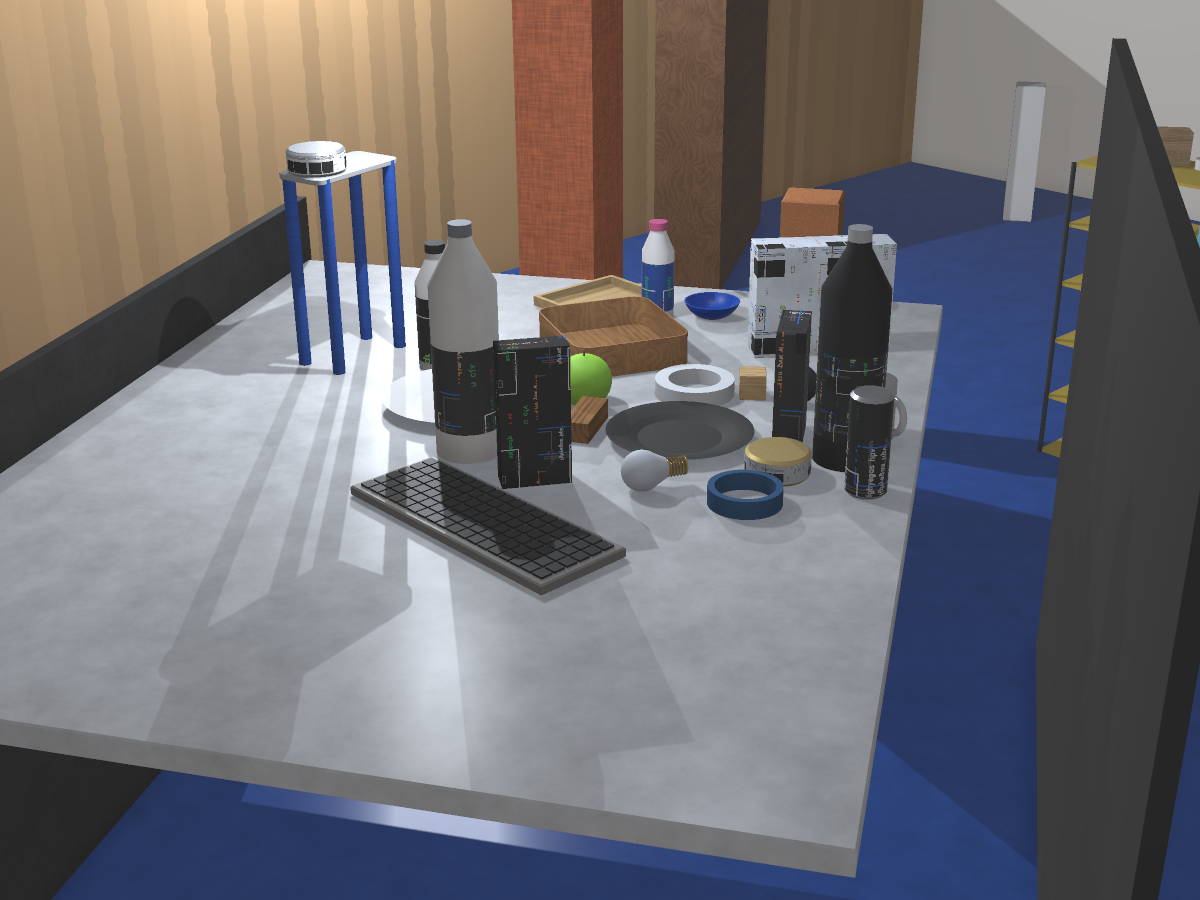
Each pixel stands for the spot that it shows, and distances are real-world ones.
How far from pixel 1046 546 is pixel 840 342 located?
1443mm

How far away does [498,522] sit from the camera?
71.38 inches

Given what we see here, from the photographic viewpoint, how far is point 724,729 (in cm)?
145.1

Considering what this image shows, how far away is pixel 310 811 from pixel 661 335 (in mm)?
921

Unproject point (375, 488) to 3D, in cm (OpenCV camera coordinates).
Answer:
(-27.7, 4.8, 190.1)

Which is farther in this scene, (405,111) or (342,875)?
(405,111)

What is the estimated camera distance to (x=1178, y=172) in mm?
3242

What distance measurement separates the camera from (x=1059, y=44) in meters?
5.60

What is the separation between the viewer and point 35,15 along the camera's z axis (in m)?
3.67

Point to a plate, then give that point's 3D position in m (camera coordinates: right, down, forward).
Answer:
[680,429], at (0.110, -0.028, 2.095)

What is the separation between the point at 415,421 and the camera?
2.14m

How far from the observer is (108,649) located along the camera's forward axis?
159.0 centimetres

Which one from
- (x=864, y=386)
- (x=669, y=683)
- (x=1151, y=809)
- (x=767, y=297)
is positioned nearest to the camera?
(x=1151, y=809)

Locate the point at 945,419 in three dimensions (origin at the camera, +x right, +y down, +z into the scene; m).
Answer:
(0.850, -0.075, 3.784)

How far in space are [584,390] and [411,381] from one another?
27.2 cm

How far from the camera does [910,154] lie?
6213mm

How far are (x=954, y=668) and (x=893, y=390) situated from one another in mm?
885

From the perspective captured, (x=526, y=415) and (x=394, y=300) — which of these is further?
(x=394, y=300)
